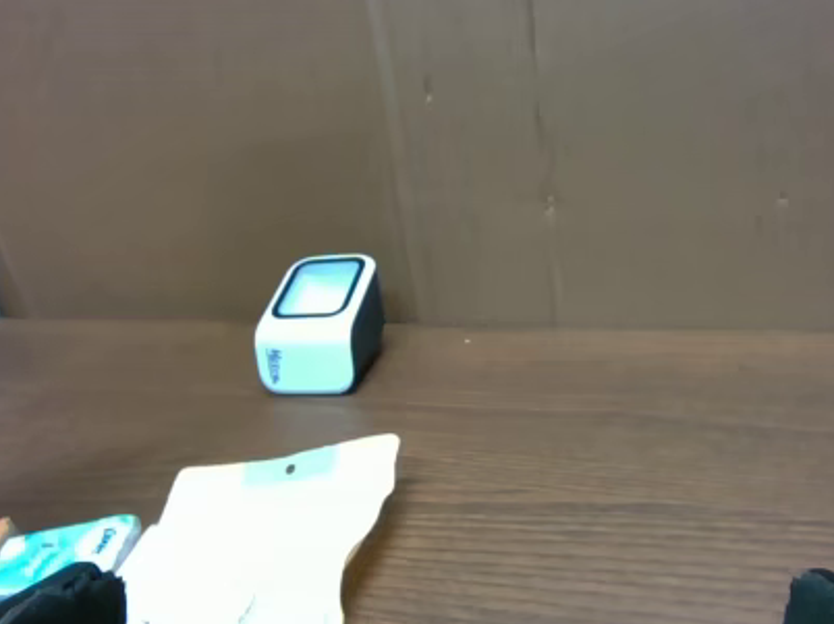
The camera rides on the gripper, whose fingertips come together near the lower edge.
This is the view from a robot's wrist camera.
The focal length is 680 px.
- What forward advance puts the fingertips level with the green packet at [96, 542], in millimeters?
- 230 mm.
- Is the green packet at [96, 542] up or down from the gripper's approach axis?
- Down.
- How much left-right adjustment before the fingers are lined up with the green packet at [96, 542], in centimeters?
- Left: 21.4 cm.
